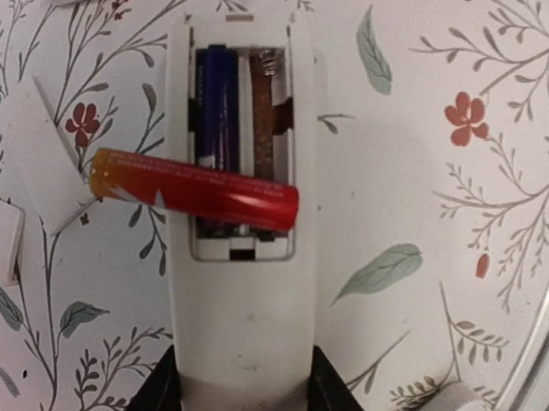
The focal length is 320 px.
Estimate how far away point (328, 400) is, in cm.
6.4
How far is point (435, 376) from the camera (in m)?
0.089
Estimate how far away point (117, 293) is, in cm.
10.3
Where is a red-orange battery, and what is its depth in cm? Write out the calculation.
Location: (193, 190)
Edge pixels: (91, 169), (296, 211)
Size in the image = √((296 - 91)² + (211 - 169)²) = 209 px
True size ≈ 4.3 cm
Distance from the camera = focal length × true size / size in the image = 320 × 4.3 / 209 = 6.6 cm
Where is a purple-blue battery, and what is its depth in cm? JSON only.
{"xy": [217, 67], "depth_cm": 7.2}
